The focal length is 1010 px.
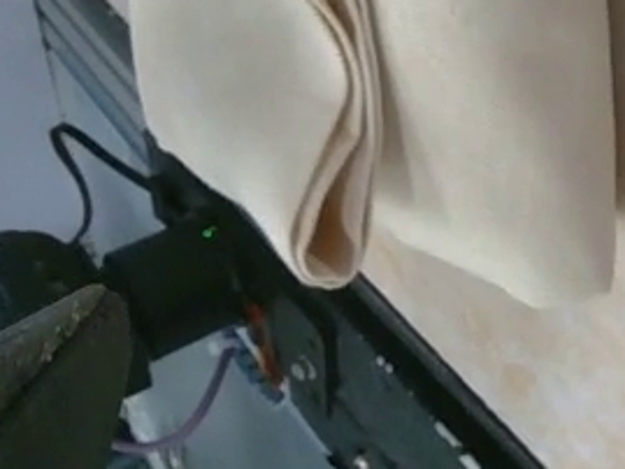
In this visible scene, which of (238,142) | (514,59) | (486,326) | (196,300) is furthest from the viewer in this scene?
(196,300)

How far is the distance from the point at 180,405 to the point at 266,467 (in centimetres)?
16.9

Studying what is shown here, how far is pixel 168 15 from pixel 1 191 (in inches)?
22.01

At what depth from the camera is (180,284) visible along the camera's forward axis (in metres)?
0.53

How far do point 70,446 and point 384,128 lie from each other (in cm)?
13.1

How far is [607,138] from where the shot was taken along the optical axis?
22.8 centimetres

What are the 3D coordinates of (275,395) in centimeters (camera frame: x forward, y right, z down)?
(61.0, -2.0, 9.4)

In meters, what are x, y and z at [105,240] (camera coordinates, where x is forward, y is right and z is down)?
(0.813, -0.158, 0.003)

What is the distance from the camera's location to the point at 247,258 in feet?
1.76

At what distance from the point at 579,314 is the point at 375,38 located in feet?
0.40

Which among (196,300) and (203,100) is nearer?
(203,100)

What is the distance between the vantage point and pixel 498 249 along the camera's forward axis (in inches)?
9.44

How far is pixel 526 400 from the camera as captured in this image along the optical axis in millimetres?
354

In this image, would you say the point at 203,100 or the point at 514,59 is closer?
the point at 514,59

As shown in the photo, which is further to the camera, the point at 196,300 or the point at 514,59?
the point at 196,300

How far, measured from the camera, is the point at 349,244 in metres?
0.24

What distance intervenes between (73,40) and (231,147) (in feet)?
1.50

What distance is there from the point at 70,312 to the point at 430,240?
13.6 centimetres

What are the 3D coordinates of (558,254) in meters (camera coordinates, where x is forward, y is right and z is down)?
(0.233, 0.058, 0.005)

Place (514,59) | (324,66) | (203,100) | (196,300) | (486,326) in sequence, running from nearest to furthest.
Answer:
(514,59) → (324,66) → (203,100) → (486,326) → (196,300)

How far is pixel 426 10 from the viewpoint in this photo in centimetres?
21.4

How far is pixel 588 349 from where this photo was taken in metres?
0.30

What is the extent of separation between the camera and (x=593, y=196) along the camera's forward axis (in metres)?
0.23
